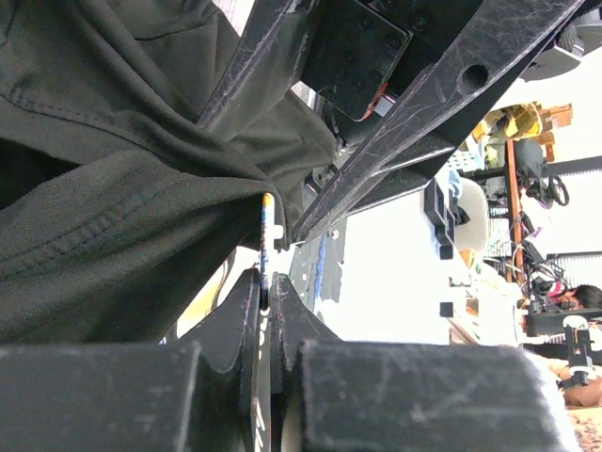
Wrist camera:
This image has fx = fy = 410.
Along the camera's viewing axis, pixel (560,62) is 26.0 centimetres out.
Pixel (454,327) is at a depth of 82.0 centimetres.
Seen from the camera, pixel (12,109) lies at a depth of 14.9 centimetres.
The distance between the camera and pixel (503,199) comes out to 322.9 centimetres.
Of pixel (498,116) and pixel (579,213), the one farther from the camera is pixel (579,213).
Along the camera's viewing axis, pixel (479,317) is 98.4 centimetres out.
As the crow flies, pixel (498,116) to pixel (560,62) is 57.8 centimetres.
